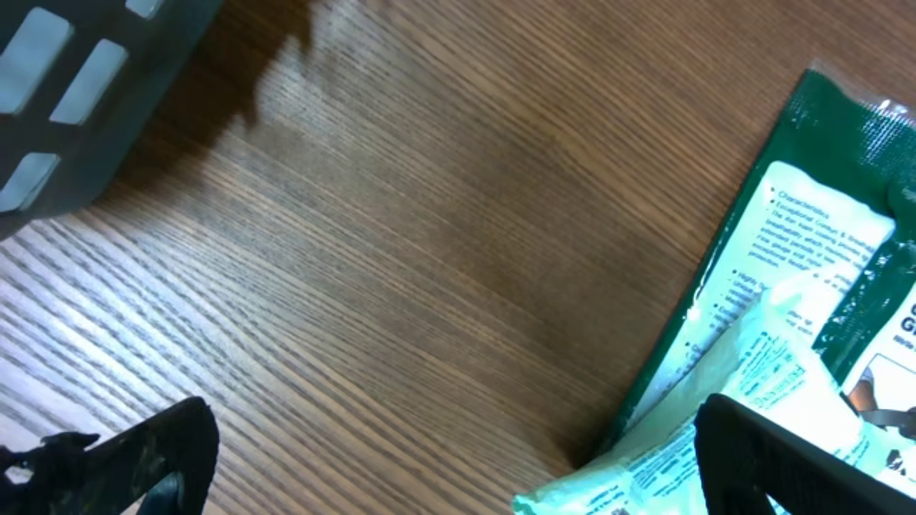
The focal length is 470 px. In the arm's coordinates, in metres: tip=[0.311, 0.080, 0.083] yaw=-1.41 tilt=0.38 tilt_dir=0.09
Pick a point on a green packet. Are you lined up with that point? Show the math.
Green packet: pixel (822, 212)
Going straight down, the gripper lands at: (450, 324)
Offset right in the picture ≈ 0.144 m
Offset up in the picture ≈ 0.047 m
Picture right, in the arm's axes = (cos(yaw), sin(yaw)) = (cos(-1.41), sin(-1.41)) = (0.160, -0.987)
Picture up, in the arm's axes = (-sin(yaw), cos(yaw)) = (0.987, 0.160)
Move = offset right · picture right + offset up · picture up = 0.144 · (0.160, -0.987) + 0.047 · (0.987, 0.160) = (0.069, -0.135) m
New position = tip + move = (0.311, 0.080) + (0.069, -0.135) = (0.380, -0.055) m
Length of the move = √(0.069² + (-0.135)²) = 0.152 m
Lined up (within 0.02 m)? 0.152 ≥ 0.02, so no
